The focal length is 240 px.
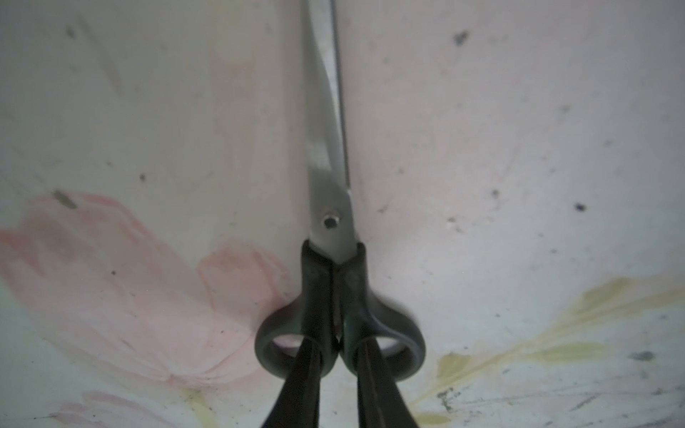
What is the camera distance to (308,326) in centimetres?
7.7

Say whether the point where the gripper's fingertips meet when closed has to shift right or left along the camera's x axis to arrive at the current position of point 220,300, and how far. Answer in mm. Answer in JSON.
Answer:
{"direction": "left", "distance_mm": 43}

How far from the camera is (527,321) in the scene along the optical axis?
0.282 feet

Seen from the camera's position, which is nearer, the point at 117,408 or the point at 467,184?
the point at 467,184

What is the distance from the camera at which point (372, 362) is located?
0.241 ft

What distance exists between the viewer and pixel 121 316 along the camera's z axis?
0.096 metres

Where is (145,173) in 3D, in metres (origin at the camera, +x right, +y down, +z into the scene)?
(-0.050, -0.009, 0.063)

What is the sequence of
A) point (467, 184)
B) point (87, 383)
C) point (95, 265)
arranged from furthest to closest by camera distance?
point (87, 383) → point (95, 265) → point (467, 184)

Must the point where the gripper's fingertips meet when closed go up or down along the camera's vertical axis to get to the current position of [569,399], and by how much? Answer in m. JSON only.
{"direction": "down", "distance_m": 0.033}

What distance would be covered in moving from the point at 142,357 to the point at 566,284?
173 mm

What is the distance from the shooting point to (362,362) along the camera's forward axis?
0.075m

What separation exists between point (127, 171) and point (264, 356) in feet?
0.248

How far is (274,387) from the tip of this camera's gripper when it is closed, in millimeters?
52

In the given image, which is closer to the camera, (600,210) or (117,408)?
(600,210)

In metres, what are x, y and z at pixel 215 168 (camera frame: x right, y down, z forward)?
(-0.031, -0.009, 0.061)

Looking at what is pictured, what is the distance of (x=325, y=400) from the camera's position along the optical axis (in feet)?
0.206

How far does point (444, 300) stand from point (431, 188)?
42 millimetres

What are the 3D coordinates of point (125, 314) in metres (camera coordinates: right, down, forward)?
(-0.085, 0.039, 0.095)

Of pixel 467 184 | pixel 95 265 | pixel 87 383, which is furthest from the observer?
pixel 87 383

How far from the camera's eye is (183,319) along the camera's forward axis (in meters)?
0.095

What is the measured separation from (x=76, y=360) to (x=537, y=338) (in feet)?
0.673

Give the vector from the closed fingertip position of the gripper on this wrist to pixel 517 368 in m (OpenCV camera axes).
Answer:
(0.076, 0.013, 0.006)

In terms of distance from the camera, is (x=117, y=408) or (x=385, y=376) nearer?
(x=385, y=376)

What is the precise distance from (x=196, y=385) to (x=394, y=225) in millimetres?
133

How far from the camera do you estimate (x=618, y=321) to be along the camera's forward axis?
8.4cm

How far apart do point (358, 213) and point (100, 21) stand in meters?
0.066

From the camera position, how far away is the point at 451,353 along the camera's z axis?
0.322 ft
